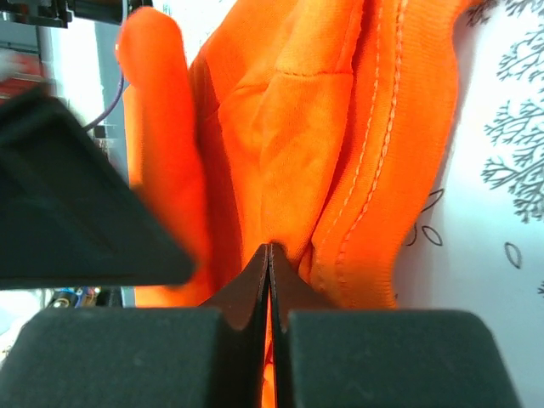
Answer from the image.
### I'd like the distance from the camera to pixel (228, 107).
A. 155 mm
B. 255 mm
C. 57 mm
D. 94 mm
A

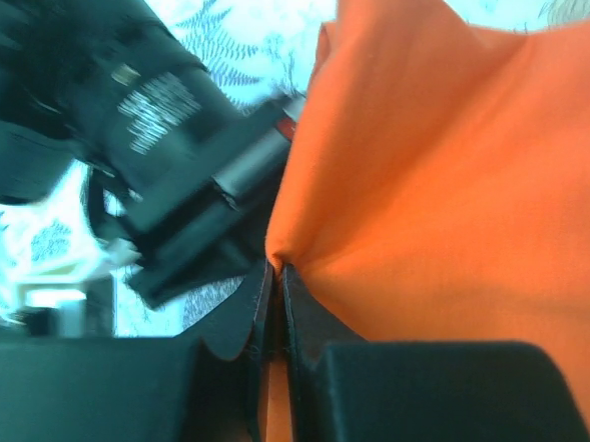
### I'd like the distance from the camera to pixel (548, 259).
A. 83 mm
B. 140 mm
B

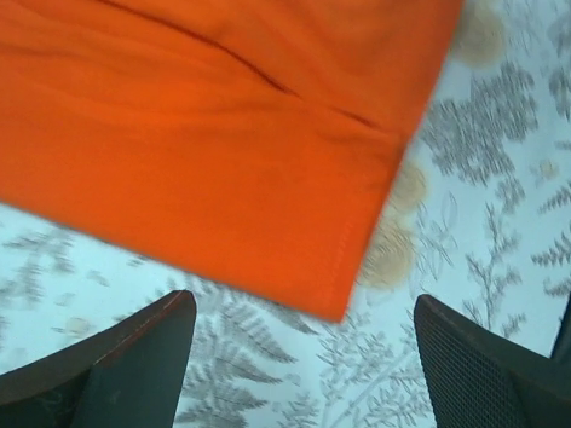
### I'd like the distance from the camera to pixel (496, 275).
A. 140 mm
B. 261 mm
B

